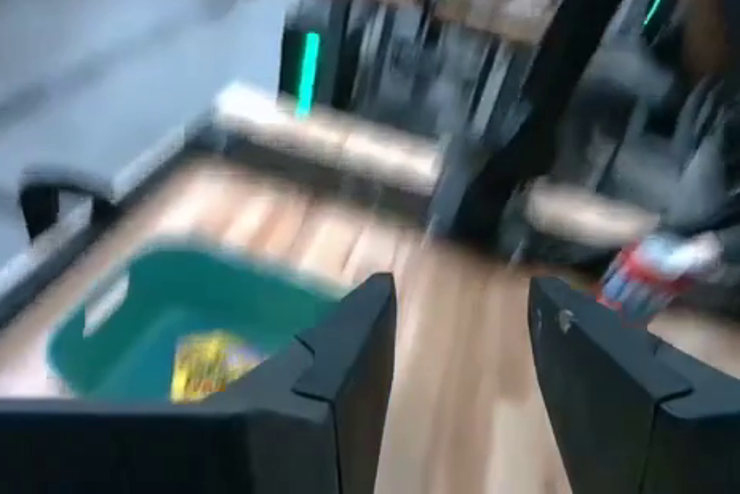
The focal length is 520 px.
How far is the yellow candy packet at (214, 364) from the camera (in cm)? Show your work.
Actual span: about 6.3 cm
Edge pixels: (174, 371), (257, 358)
Span in pixels = sqrt((257 - 174)^2 + (371 - 358)^2) = 84 px
Depth = focal length * actual span / span in pixels = 520 * 6.3 / 84 = 39.0 cm
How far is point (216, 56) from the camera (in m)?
2.871
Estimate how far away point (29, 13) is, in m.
2.740
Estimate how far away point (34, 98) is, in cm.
216.6
